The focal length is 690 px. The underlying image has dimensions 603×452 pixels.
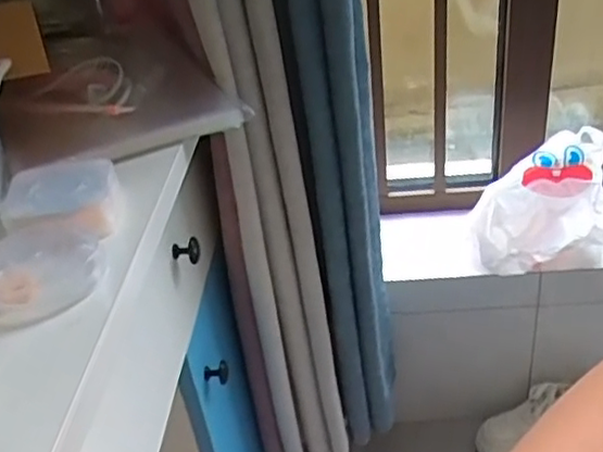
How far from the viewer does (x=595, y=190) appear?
1.075 metres

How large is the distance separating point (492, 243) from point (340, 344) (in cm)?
30.3

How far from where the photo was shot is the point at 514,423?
1.200 metres

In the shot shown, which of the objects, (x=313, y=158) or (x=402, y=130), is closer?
(x=313, y=158)

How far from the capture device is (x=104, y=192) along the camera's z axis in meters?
0.520

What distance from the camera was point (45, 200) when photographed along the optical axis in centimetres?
51.9

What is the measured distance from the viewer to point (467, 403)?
48.94 inches

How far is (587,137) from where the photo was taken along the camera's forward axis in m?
1.109

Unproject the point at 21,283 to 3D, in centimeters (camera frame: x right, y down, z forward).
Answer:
(-18.5, 3.8, 46.2)

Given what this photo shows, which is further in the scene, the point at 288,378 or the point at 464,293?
the point at 464,293

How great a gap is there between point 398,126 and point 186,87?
1.416 m

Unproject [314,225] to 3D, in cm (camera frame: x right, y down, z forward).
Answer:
(1.7, -0.1, 86.7)

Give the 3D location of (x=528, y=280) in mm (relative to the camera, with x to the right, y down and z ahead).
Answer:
(362, 88, 1080)

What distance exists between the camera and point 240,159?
771mm

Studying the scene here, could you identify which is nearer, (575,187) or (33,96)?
(33,96)

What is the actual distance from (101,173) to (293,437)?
2.016ft

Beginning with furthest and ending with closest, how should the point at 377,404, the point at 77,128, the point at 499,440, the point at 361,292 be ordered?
the point at 499,440
the point at 377,404
the point at 361,292
the point at 77,128

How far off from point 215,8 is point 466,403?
0.872m

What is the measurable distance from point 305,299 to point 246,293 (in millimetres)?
82

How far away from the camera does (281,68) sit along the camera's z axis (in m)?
0.764

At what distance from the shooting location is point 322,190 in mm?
855

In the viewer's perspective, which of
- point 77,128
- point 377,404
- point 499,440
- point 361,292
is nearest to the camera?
point 77,128

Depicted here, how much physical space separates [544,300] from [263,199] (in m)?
0.550
